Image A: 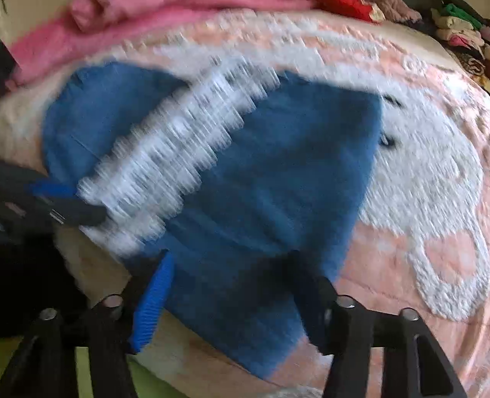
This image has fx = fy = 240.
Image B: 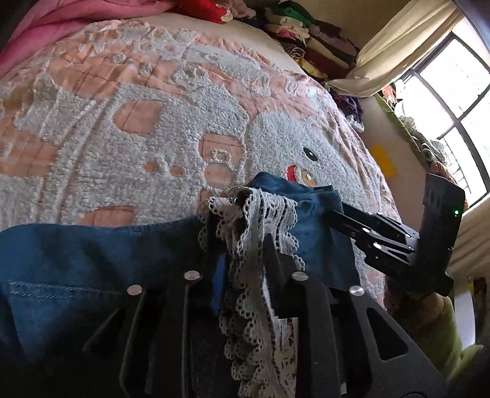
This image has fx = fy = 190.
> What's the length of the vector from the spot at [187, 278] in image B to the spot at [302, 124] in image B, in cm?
33.2 cm
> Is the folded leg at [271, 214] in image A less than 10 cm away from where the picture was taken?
no
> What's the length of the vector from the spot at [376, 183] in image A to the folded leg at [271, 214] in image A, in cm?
9.1 cm
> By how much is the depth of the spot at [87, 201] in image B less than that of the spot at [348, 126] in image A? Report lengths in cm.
6.6 cm
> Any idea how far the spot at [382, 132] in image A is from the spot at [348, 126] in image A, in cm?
6.2 cm
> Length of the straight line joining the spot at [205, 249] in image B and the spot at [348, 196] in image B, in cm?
24.8 cm
